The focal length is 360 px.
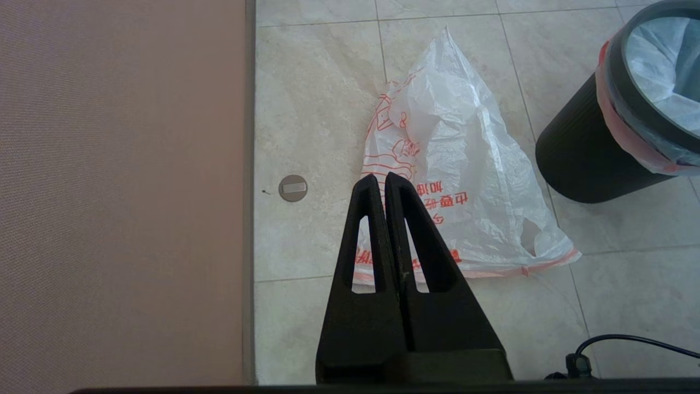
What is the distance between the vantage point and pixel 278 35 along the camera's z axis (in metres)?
0.91

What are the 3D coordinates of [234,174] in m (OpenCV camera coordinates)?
(-0.198, -0.047, 0.627)

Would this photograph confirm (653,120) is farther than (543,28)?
No

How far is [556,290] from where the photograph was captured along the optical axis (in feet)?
2.26

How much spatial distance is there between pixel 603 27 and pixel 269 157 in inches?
36.67

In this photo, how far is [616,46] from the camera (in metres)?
0.52

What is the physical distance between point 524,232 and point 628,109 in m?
0.23

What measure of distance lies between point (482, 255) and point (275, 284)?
0.38m

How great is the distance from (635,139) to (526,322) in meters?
0.36

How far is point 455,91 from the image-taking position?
2.035ft

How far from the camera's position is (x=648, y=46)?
538 mm

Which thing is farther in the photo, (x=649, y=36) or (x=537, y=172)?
(x=537, y=172)

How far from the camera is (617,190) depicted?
0.67m

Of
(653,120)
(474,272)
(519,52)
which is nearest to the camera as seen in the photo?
(653,120)

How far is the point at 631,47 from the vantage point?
526 millimetres

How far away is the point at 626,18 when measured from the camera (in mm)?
945

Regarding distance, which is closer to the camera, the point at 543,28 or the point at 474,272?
the point at 474,272

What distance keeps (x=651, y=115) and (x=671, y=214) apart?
1.291ft

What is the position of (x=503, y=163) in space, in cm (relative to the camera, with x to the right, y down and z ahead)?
(25.4, -6.1, 58.1)

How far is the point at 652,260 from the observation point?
702 millimetres

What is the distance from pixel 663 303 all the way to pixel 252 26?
106.5cm

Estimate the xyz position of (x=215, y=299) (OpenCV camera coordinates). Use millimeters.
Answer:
(-183, 135, 494)

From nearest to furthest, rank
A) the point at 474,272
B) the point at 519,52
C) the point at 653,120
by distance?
1. the point at 653,120
2. the point at 474,272
3. the point at 519,52
